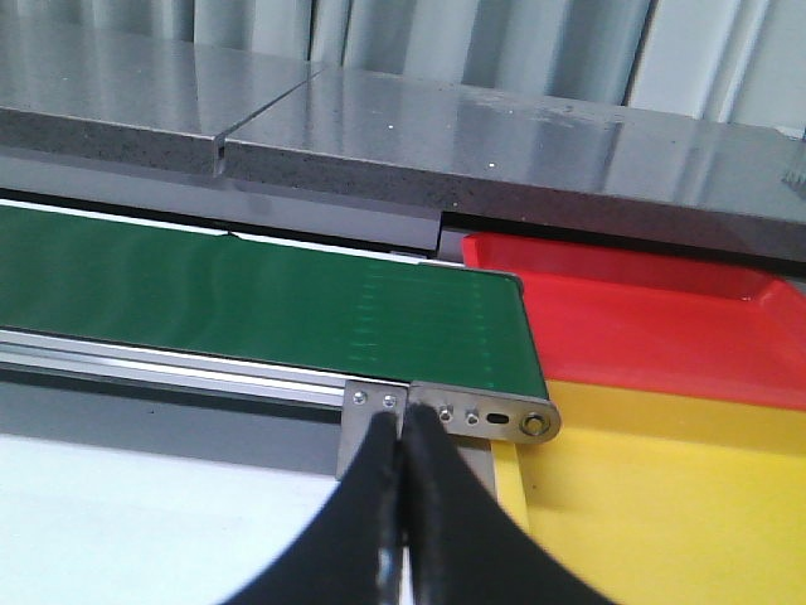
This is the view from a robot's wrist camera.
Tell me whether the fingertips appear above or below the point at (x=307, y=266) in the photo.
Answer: below
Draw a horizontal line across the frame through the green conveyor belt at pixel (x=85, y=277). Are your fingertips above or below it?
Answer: below
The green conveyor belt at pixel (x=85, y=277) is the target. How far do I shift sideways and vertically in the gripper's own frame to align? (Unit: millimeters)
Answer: 195 mm left, 56 mm down
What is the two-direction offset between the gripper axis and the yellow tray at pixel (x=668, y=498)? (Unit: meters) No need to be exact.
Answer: 0.15 m right, 0.17 m down
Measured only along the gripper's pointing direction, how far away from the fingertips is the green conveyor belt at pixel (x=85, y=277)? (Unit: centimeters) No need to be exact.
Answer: approx. 26 cm
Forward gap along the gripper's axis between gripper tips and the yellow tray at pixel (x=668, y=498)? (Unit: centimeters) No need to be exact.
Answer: approx. 20 cm
